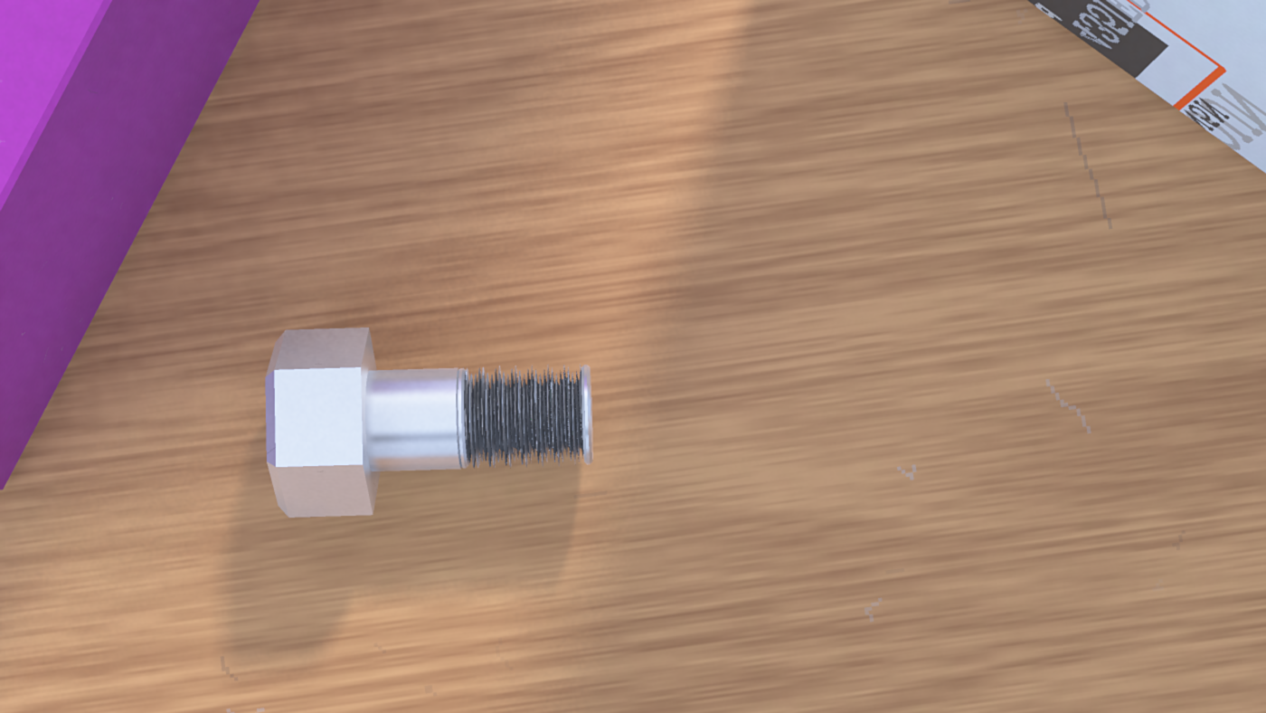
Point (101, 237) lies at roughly 0.36 m from the camera.
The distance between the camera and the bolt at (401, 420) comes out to 0.36 m.
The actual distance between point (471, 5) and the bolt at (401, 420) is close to 0.07 m.
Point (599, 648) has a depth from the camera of 0.38 m.
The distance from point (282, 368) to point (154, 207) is 0.04 m.
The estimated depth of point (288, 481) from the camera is 0.36 m.
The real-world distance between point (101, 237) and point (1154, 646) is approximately 0.18 m.
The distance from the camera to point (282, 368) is 0.36 m.
